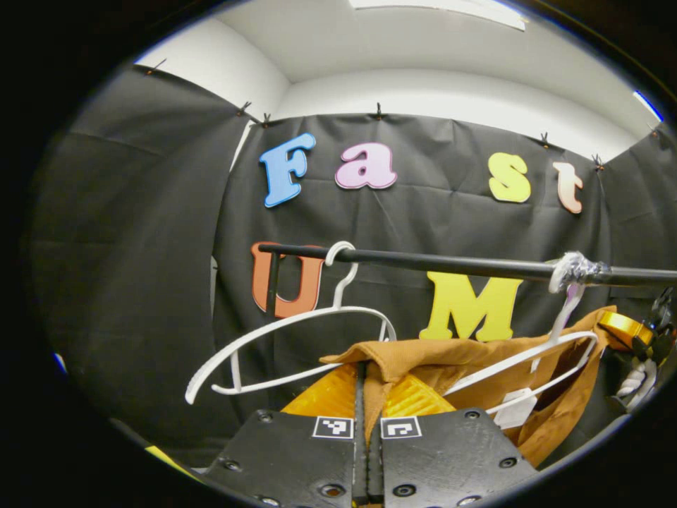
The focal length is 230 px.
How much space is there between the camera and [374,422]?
68 mm

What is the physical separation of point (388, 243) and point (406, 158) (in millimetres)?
360

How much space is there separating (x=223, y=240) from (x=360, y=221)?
0.552 m

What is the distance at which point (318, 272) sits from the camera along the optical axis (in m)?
0.723

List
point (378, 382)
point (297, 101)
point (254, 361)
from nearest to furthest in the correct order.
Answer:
point (378, 382)
point (254, 361)
point (297, 101)

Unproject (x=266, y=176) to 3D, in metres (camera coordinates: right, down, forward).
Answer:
(-0.308, -0.360, 0.861)

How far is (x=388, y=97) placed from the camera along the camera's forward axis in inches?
47.12

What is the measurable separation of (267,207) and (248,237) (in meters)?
0.146

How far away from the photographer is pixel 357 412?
7.7 centimetres

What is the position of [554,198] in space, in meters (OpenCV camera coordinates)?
(0.784, -0.249, 0.531)

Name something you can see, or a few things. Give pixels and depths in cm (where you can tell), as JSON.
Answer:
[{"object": "rail", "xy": [483, 267], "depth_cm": 15.5}, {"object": "brown garment", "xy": [483, 360], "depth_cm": 13.0}, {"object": "hanger", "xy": [519, 358]}]

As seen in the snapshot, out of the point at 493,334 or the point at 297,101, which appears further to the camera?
the point at 297,101

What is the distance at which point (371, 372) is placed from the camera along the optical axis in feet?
0.362

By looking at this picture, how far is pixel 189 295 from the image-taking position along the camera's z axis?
709 millimetres

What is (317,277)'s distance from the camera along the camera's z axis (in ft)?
2.361

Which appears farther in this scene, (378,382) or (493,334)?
(493,334)

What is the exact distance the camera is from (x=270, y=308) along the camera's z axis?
37.7cm

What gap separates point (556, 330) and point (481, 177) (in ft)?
2.379
